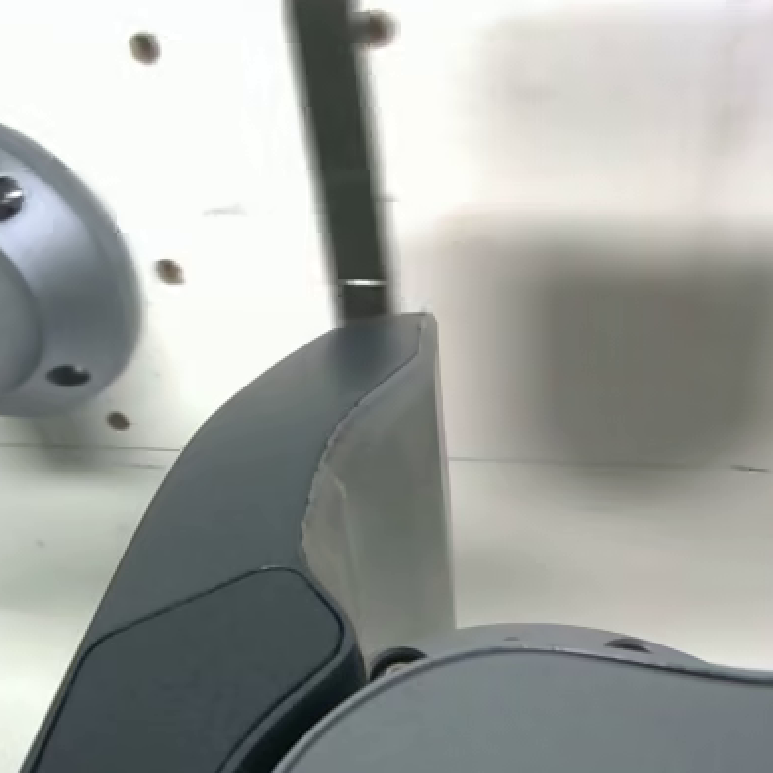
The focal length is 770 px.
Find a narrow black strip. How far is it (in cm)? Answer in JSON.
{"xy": [335, 105], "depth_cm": 21.0}
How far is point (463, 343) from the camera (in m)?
0.247
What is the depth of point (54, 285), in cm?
23.2
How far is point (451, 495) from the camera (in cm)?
28.4
